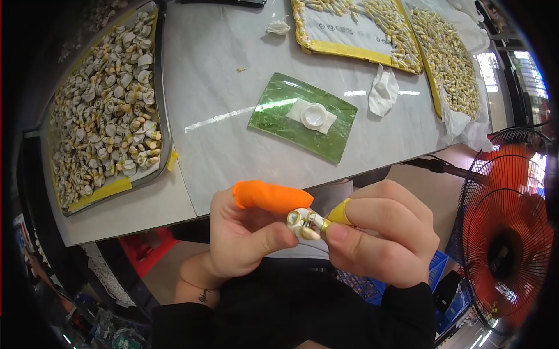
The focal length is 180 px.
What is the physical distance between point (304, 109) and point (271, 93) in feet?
0.12

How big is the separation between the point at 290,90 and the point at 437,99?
242 millimetres

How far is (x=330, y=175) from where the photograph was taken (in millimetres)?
199

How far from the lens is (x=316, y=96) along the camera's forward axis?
0.17 m

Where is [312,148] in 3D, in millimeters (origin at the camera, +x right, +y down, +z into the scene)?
(28, -37, 185)

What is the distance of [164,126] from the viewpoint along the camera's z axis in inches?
5.54

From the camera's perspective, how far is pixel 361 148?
0.645 ft

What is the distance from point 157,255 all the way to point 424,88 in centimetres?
116.0

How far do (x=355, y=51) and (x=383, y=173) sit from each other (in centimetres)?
97.7

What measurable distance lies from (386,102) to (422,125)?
3.47 inches

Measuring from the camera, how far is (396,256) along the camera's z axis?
0.07 m

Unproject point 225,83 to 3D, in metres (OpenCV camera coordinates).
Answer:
(-0.063, -0.105, 0.159)

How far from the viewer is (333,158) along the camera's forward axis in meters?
0.19

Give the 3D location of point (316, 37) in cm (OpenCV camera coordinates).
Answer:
(3.6, -17.1, 15.5)

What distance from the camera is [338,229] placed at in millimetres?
95

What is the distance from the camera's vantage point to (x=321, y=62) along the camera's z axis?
6.56 inches

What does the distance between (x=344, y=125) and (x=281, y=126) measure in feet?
0.23

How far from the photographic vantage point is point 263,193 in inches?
4.55
